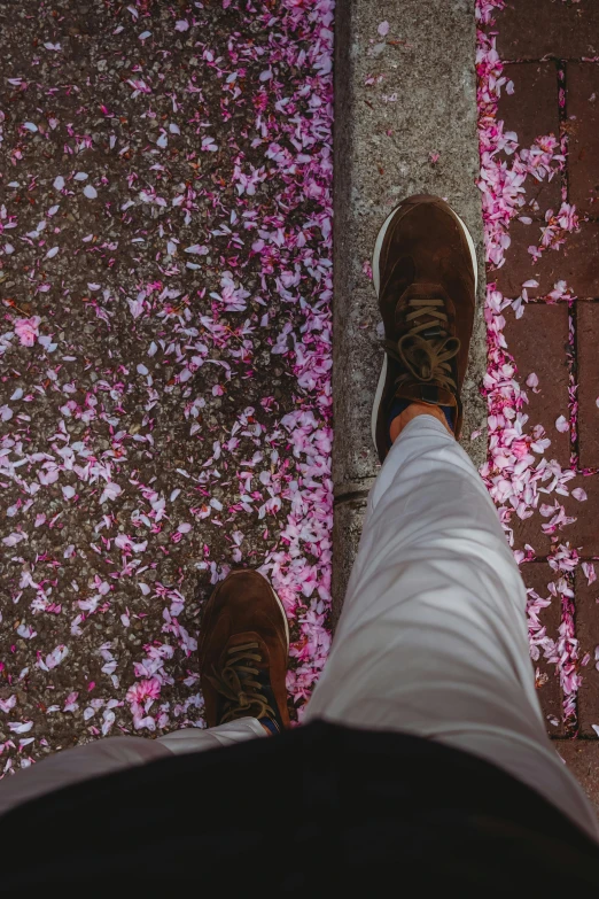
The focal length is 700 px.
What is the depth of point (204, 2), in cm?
74.1
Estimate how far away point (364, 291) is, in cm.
71.7
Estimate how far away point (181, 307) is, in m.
0.729
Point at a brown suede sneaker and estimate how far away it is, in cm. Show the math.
Pixel: (422, 309)
Opposite edges: (381, 460), (429, 196)
Span in pixels = √((429 - 381)² + (460 - 196)²) = 268 px
True span ≈ 27.0 cm
Distance from the camera = focal length × true span / span in pixels = 700 × 27.0 / 268 = 70.5 cm
